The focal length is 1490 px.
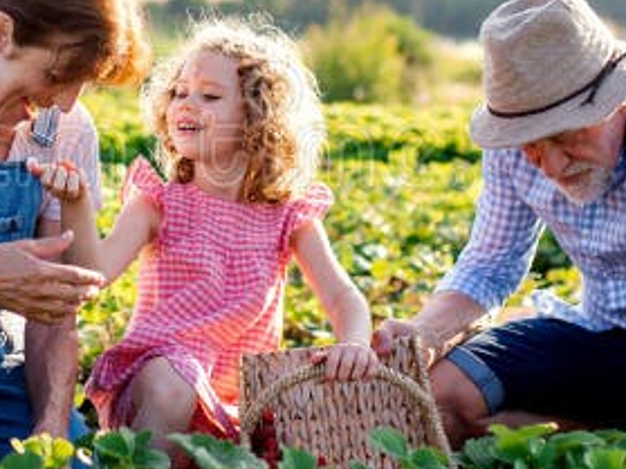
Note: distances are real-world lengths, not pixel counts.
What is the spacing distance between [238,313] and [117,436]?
116 cm

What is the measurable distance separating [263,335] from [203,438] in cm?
123

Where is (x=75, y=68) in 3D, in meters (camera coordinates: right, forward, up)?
(-0.46, 2.86, 0.32)

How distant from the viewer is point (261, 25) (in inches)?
155

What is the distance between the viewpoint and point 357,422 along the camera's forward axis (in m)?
3.20

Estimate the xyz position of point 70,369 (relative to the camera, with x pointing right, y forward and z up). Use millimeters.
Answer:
(-506, 3102, -283)

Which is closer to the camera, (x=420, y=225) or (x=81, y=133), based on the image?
(x=81, y=133)

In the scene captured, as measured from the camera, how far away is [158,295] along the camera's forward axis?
3660 millimetres

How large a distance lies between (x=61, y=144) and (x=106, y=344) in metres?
1.00

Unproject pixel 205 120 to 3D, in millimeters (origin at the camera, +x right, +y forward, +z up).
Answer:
(-261, 3603, 277)

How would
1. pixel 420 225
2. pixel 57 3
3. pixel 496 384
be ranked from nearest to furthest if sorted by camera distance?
1. pixel 57 3
2. pixel 496 384
3. pixel 420 225

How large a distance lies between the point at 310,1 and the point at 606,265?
22.5 m

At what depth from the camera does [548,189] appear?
3.51 metres

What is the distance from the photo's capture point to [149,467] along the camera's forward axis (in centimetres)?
249

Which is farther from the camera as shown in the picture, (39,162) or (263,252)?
(263,252)

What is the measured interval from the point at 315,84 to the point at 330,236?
189cm

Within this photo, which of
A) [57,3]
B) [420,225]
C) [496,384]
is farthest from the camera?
[420,225]

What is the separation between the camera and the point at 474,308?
367 centimetres

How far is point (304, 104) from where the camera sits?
3.67m

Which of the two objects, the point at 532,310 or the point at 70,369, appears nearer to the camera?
the point at 70,369

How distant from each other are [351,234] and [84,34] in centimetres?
320

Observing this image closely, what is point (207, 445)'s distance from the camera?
2.51 m

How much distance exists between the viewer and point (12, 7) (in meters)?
2.80
